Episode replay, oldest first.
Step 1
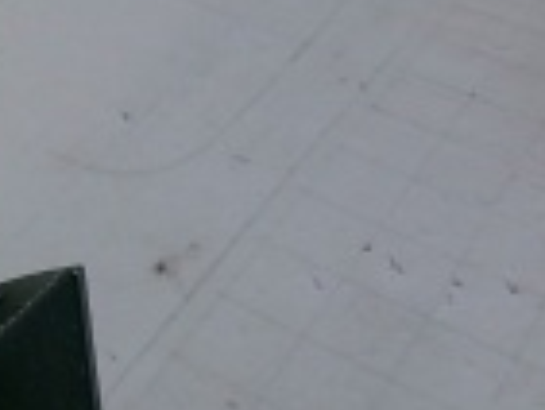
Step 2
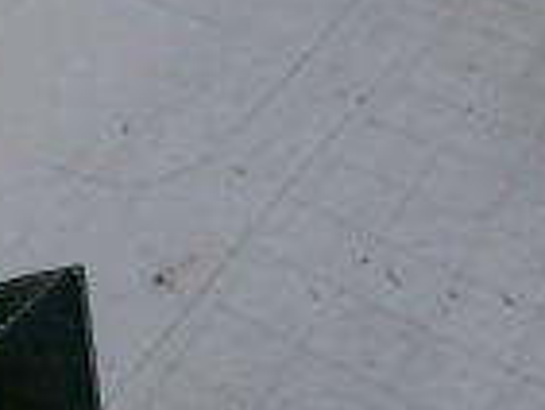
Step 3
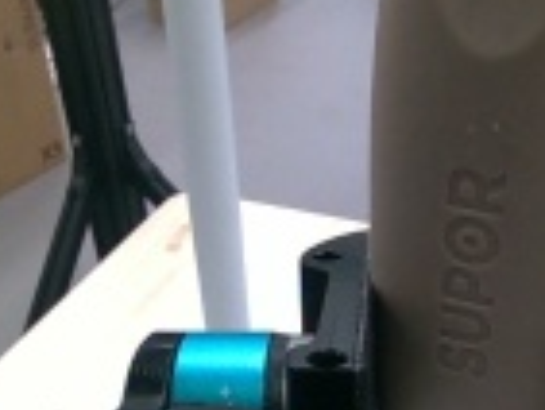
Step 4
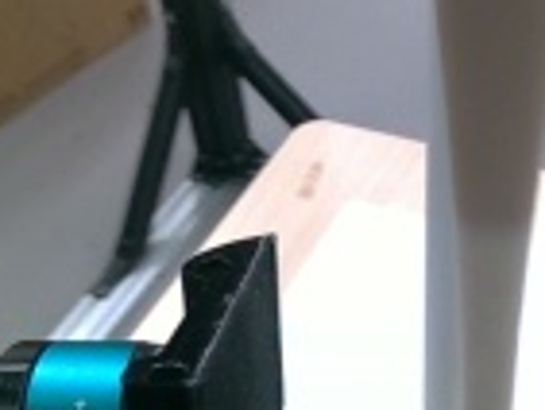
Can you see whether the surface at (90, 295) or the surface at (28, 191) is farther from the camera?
That's the surface at (28, 191).
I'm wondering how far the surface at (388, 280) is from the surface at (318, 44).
Close to 56.4 inches.
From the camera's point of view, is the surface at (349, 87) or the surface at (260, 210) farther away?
Looks like the surface at (349, 87).
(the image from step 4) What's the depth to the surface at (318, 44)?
The surface at (318, 44) sits about 75.7 inches away.
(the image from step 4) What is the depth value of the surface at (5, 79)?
Its depth is about 71.5 inches.
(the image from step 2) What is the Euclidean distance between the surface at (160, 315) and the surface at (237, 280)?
About 0.8 inches.
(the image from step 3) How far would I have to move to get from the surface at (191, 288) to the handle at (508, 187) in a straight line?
It comes to 22.9 inches.
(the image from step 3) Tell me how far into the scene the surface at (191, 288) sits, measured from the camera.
Close to 25.7 inches.
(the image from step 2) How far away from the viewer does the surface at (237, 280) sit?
The surface at (237, 280) sits about 8.6 inches away.
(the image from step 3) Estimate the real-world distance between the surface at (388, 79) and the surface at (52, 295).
Around 57.8 inches, point to point.
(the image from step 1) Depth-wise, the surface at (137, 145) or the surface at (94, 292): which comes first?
The surface at (94, 292) is closest.
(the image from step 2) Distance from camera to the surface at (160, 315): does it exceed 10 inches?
no
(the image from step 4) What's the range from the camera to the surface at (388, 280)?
I'd say 21.7 inches.
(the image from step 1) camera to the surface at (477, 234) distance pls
8.6 inches or so.
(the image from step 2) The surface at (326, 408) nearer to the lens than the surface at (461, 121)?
yes
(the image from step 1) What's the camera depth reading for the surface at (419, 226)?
I'd say 8.7 inches.
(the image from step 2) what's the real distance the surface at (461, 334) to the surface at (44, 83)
Approximately 6.0 inches.
